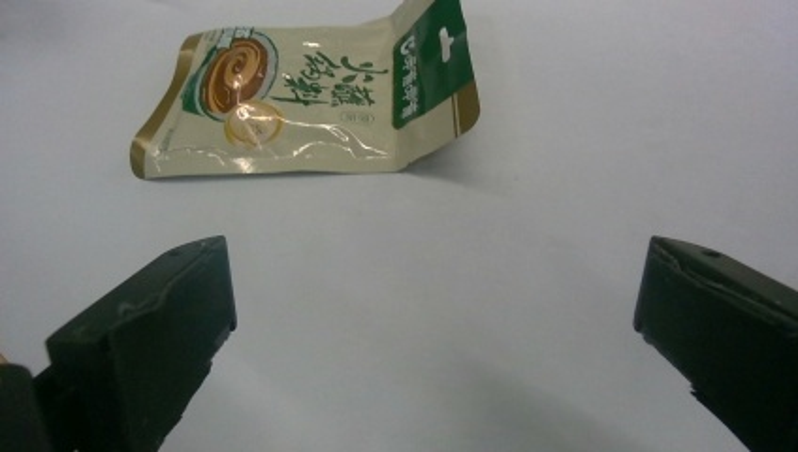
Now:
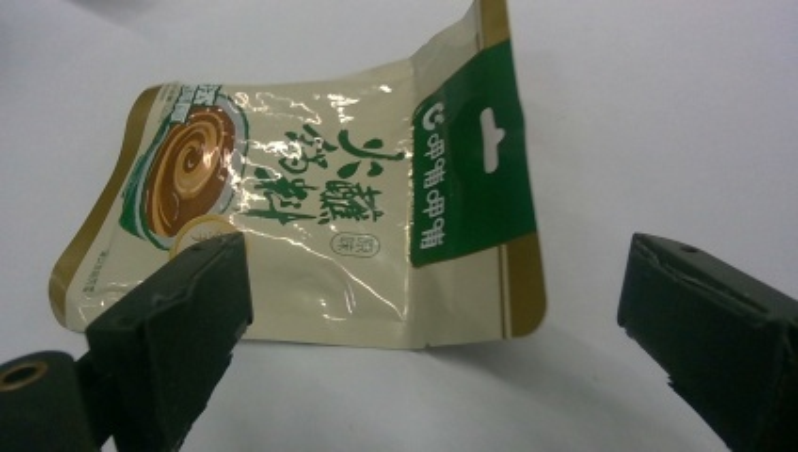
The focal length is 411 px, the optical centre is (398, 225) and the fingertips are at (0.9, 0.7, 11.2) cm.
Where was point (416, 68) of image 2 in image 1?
[394, 21]
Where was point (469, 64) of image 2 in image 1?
[430, 8]
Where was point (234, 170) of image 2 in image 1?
[268, 75]
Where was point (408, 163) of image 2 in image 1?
[391, 74]
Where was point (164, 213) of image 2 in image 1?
[218, 100]
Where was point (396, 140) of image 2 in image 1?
[382, 63]
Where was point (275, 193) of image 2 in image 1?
[299, 89]
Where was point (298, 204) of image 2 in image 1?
[315, 95]
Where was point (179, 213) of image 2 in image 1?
[230, 99]
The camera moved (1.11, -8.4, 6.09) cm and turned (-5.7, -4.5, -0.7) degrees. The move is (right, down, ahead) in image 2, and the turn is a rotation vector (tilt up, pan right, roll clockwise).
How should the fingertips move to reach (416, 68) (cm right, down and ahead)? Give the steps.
Match in image 1: (394, 21)
Lens distortion: small
With the camera's turn undone = (394, 21) rotated by (5.7, 4.5, 0.7) degrees = (430, -33)
Parallax in y = -33 - 68 = -101 px
Pixels from centre = -33 - 225 = -258 px
Depth = (focal length * move down - pixels from centre * move ahead) / parallax = (411 * (-8.4) - (-258) * 6.09) / (-101) = (-3452.4 - (-1571.22)) / (-101) = -1881.18 / (-101) = 18.6 cm
Right of the camera = (x - centre x) * depth / focal length = (416 - 398) * 18.6 / 411 = 0.8 cm
Down from the camera = (y - centre y) * depth / focal length = (68 - 225) * 18.6 / 411 = -7.1 cm
Offset = (right, down, depth) - fingertips = (0.8, -7.1, 18.6) - (0.9, 0.7, 11.2) = (-0.1, -7.8, 7.4) cm
Is that point where the fingertips would close? no
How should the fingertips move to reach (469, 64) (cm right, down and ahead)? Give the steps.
Match in image 1: (430, 8)
Lens distortion: small
With the camera's turn undone = (430, 8) rotated by (5.7, 4.5, 0.7) degrees = (469, -49)
Parallax in y = -49 - 64 = -113 px
Pixels from centre = -49 - 225 = -274 px
Depth = (focal length * move down - pixels from centre * move ahead) / parallax = (411 * (-8.4) - (-274) * 6.09) / (-113) = (-3452.4 - (-1668.66)) / (-113) = -1783.74 / (-113) = 15.8 cm
Right of the camera = (x - centre x) * depth / focal length = (469 - 398) * 15.8 / 411 = 2.7 cm
Down from the camera = (y - centre y) * depth / focal length = (64 - 225) * 15.8 / 411 = -6.2 cm
Offset = (right, down, depth) - fingertips = (2.7, -6.2, 15.8) - (0.9, 0.7, 11.2) = (1.8, -6.9, 4.6) cm
Is that point where the fingertips would close? no
